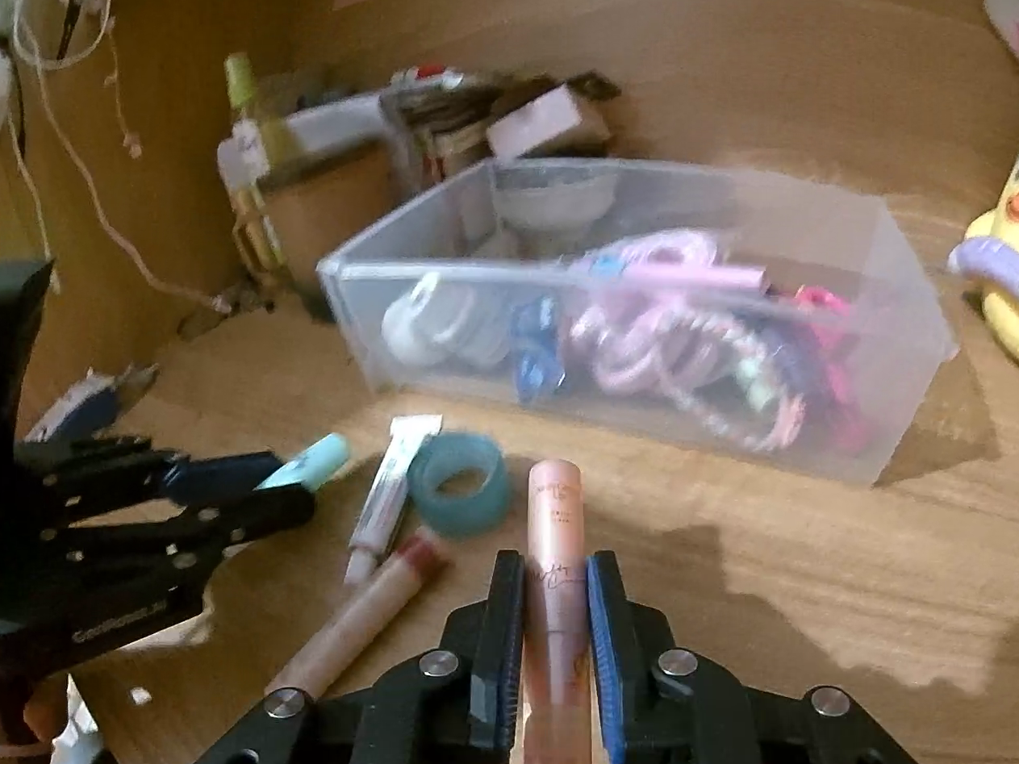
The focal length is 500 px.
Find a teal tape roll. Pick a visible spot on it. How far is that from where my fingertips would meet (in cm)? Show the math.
Where the fingertips would meet: at (554, 581), depth ≈ 12.9 cm
Teal tape roll: at (448, 453), depth ≈ 19.6 cm
Forward = object depth - fingertip depth = 19.6 - 12.9 = 6.7 cm
Right of the fingertips ≈ -4.2 cm
Down from the fingertips ≈ -3.3 cm
Total distance = sqrt(forward^2 + right^2 + down^2) = sqrt(6.7^2 + (-4.2)^2 + (-3.3)^2) = 8.6 cm
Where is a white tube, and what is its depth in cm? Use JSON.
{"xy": [382, 512], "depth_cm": 17.8}
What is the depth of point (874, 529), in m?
0.16
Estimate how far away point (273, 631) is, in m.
0.16
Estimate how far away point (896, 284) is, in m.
0.18
